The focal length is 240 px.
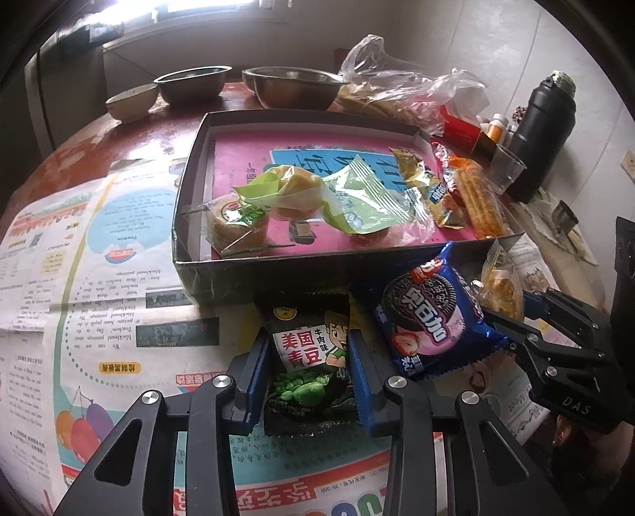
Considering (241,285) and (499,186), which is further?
(499,186)

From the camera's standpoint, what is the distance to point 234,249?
126mm

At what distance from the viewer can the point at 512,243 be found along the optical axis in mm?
189

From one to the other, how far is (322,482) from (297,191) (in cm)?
14.9

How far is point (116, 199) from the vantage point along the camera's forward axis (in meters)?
0.170

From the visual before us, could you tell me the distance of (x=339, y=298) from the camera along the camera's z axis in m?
0.128

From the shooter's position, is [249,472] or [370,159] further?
[370,159]

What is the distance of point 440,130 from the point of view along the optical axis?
37.3 cm

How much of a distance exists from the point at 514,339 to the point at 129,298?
0.233 m

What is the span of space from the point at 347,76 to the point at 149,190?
0.372 m

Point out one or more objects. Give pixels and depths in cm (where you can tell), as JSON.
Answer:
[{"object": "black green-pea snack packet", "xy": [307, 359], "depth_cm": 10.2}, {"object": "pastry packet", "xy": [500, 287], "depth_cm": 12.5}, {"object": "blue cookie packet", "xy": [430, 322], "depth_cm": 11.3}, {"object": "black flask", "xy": [544, 131]}, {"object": "dark tray", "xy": [186, 222], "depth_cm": 12.9}]

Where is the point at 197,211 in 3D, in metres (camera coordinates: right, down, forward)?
(-0.070, -0.037, 0.134)

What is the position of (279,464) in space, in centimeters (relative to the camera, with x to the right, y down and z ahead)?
(-1.6, 9.2, 9.0)

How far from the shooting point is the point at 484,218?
18.5 cm

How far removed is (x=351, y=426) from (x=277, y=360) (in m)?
0.053

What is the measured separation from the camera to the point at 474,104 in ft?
1.130

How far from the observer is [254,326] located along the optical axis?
0.428 feet

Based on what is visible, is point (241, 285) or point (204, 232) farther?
point (204, 232)
